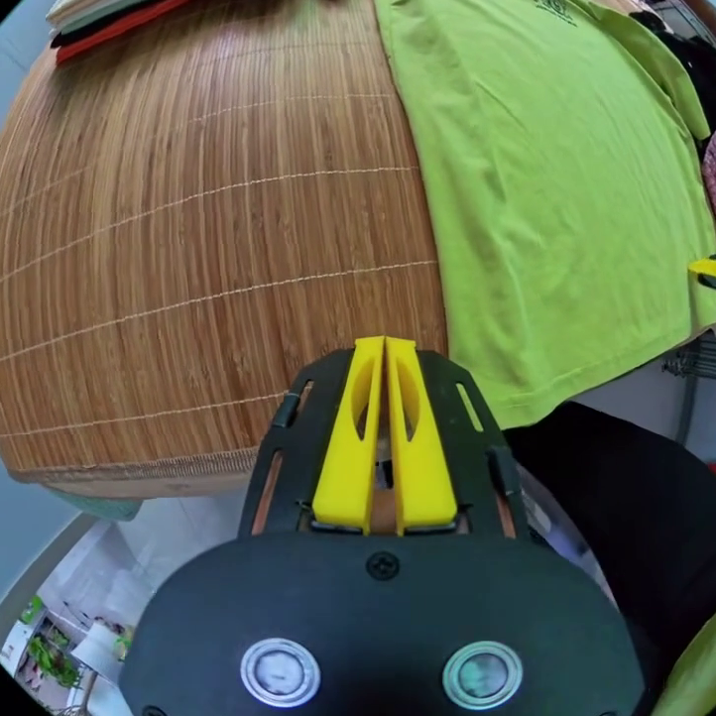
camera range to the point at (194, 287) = 5.9 in
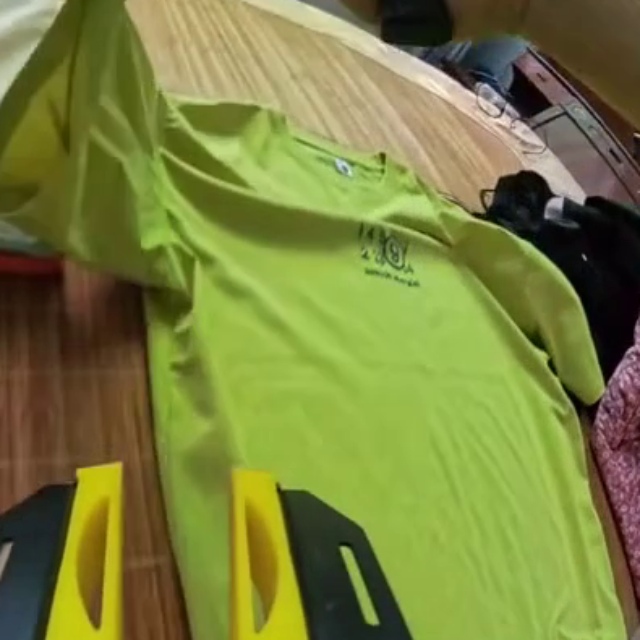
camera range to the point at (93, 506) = 3.3 in
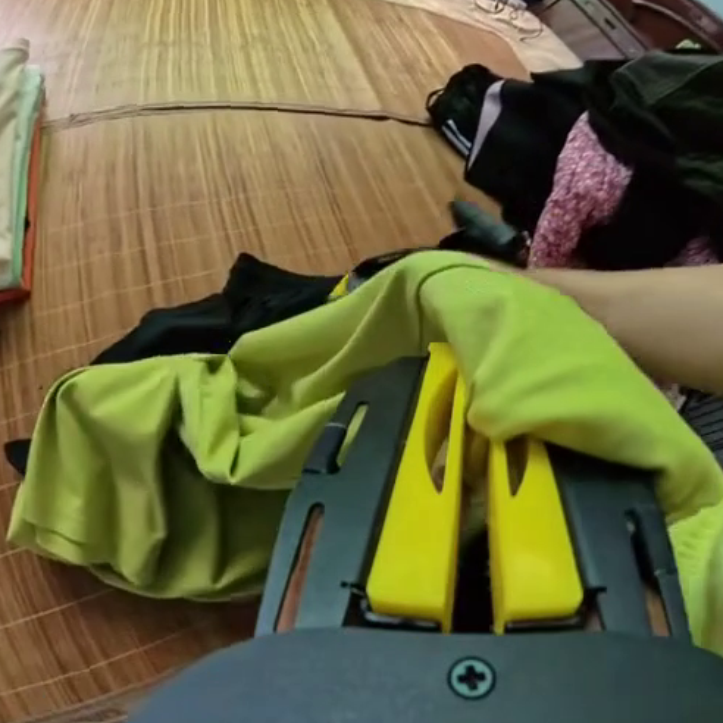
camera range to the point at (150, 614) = 13.9 in
